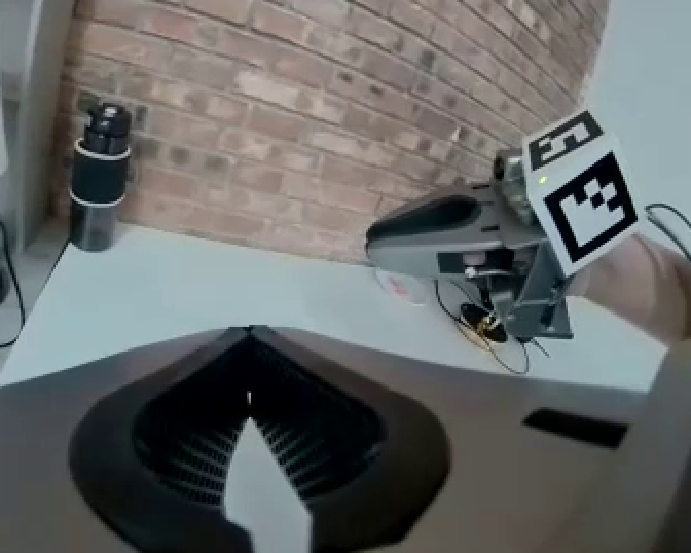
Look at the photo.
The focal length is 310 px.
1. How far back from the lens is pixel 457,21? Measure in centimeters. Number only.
53.1
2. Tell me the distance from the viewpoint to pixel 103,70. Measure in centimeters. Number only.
32.0
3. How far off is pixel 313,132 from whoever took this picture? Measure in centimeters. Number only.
55.7
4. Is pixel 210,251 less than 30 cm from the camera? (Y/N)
N
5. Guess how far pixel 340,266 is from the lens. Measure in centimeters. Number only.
79.0
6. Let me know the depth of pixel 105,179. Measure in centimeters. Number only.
34.8
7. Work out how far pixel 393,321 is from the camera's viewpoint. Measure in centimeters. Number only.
70.6
